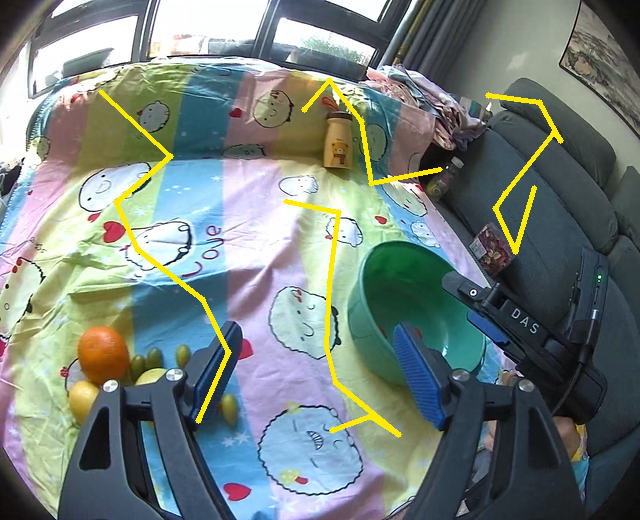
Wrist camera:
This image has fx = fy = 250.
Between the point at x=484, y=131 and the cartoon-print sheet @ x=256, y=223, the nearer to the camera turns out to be the cartoon-print sheet @ x=256, y=223.
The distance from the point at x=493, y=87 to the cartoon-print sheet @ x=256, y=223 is 1.344 meters.
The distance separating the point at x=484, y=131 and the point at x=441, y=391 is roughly 0.947 meters.
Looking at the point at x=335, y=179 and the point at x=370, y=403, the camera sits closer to the point at x=370, y=403.
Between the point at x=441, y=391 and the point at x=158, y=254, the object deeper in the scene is the point at x=158, y=254.
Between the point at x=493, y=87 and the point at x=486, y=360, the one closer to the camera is the point at x=486, y=360.
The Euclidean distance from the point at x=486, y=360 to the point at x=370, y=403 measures 0.263 meters.
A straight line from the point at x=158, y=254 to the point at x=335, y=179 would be 0.392 meters long.
